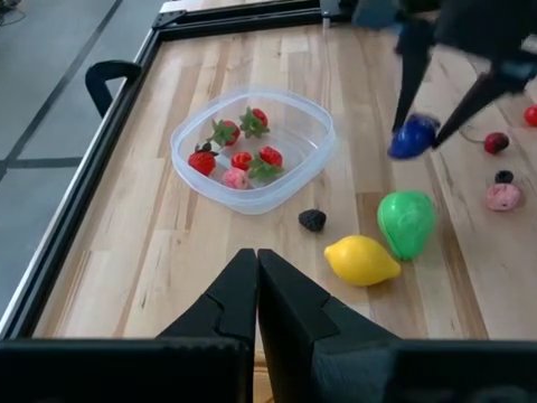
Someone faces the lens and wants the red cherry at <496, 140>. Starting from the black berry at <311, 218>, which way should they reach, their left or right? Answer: left
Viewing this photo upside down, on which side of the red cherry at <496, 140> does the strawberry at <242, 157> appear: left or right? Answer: right
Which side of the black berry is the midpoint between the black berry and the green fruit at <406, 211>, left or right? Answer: right
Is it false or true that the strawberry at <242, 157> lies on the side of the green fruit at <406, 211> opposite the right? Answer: true
